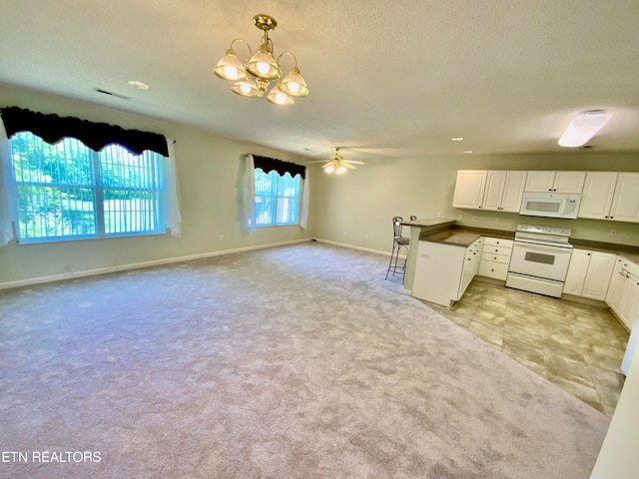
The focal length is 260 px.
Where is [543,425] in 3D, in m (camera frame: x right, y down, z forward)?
(1.54, 1.28, 1.78)

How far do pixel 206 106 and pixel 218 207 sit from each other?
2.50 m

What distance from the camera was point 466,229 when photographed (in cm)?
548

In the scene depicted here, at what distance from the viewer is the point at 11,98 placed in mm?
3146

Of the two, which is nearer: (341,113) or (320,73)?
(320,73)

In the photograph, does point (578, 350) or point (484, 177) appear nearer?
point (578, 350)

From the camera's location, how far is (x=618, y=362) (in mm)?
2580

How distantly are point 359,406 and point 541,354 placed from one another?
2.13 meters

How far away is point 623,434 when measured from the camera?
3.41 feet

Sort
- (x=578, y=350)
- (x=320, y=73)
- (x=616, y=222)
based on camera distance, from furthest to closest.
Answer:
(x=616, y=222) → (x=578, y=350) → (x=320, y=73)

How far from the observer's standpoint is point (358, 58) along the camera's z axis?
1.96 m

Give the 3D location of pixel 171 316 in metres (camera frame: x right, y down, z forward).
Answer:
(-1.68, 0.88, 2.93)

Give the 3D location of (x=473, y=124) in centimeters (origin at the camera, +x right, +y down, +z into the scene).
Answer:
(198, -148, 332)

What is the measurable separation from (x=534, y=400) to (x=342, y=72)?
3.05 meters

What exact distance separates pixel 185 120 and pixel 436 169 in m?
5.15

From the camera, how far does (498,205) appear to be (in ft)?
16.3

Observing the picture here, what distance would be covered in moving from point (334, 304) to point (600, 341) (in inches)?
121

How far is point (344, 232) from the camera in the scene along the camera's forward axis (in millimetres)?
7516

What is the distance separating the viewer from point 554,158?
15.6 feet

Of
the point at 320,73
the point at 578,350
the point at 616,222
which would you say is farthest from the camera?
the point at 616,222

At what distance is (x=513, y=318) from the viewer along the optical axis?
11.3 ft

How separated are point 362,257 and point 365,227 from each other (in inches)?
44.4
